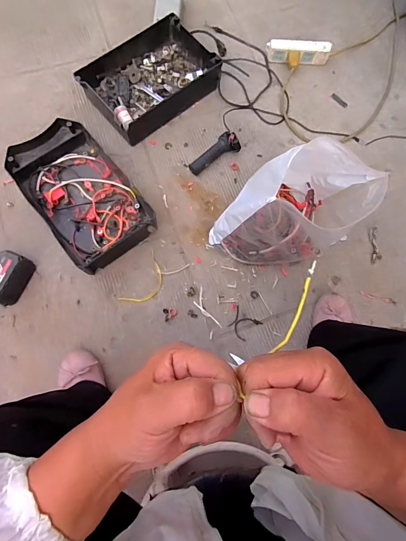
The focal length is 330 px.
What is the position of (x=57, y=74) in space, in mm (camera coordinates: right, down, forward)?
(-405, -548, 917)

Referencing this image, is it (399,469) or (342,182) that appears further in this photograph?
(342,182)

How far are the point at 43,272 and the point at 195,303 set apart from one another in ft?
1.211

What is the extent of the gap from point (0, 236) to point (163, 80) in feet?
1.942

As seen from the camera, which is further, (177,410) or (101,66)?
(101,66)

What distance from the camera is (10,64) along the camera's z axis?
3.014 ft

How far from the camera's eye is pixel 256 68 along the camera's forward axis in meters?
0.939

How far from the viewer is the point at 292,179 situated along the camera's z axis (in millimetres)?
766

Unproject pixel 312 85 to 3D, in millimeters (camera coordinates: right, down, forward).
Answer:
(313, -527, 931)

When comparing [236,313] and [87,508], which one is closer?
[87,508]

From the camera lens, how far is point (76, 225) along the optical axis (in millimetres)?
807

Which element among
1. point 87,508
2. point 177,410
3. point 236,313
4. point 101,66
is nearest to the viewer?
point 177,410

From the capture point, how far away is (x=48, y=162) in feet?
2.730

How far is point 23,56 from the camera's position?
928 mm

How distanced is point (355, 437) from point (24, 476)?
22.1 centimetres

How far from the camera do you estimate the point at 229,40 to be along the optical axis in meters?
0.964

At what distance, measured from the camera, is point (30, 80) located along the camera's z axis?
2.973 feet

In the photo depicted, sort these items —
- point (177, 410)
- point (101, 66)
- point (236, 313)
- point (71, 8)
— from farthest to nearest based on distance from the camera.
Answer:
point (71, 8), point (101, 66), point (236, 313), point (177, 410)

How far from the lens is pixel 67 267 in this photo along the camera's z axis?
2.591 feet

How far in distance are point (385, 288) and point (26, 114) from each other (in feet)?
3.381

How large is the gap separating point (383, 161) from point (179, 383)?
901 mm

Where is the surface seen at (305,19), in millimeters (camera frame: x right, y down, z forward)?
(312, -762, 993)

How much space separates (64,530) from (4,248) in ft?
2.332
